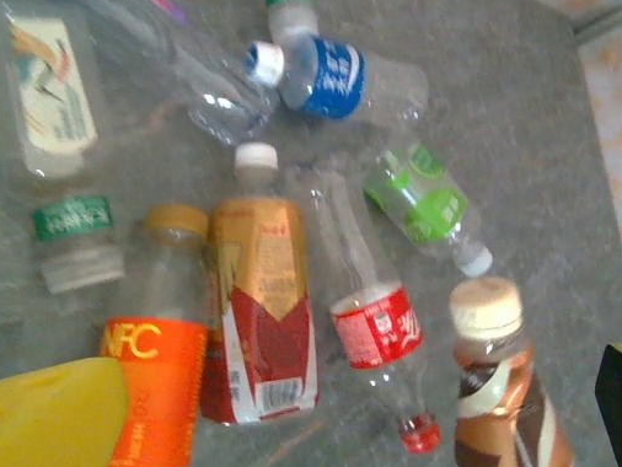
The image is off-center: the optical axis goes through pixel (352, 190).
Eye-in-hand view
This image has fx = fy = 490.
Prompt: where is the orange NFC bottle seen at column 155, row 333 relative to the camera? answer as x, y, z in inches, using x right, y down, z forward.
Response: (-4.2, 3.1, 10.3)

